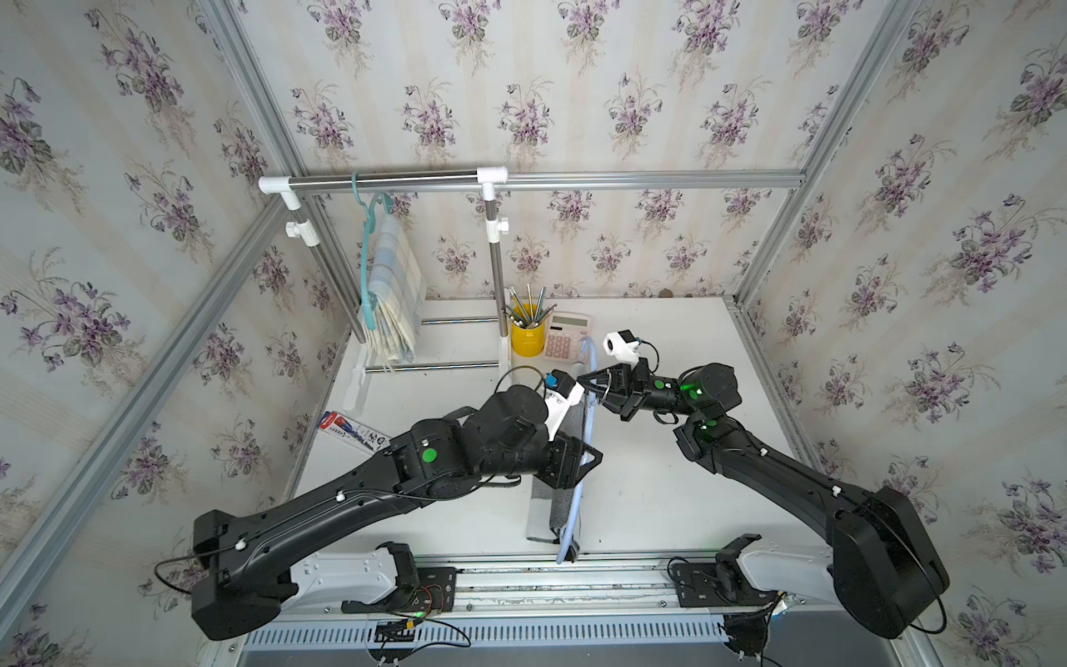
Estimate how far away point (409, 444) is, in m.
0.442
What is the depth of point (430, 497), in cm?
42.2
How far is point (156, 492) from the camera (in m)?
0.614
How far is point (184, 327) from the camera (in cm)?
64.2
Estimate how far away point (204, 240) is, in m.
0.710
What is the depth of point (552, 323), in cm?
114.0
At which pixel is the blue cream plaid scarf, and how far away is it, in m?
(397, 294), 0.849 m
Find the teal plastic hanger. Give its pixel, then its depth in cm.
(371, 299), 77.5 cm
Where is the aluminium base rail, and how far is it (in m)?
(566, 600), 0.736 m
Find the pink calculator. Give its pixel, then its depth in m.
(564, 331), 1.125 m
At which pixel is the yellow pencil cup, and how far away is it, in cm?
(525, 342), 103.5 cm
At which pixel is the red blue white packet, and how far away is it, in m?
(338, 426), 0.947 m
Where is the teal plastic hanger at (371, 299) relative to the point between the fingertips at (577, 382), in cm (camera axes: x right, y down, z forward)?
-38.0, -14.3, 13.6
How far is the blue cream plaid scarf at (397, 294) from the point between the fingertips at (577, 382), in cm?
44.3
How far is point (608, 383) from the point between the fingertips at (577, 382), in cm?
6.3
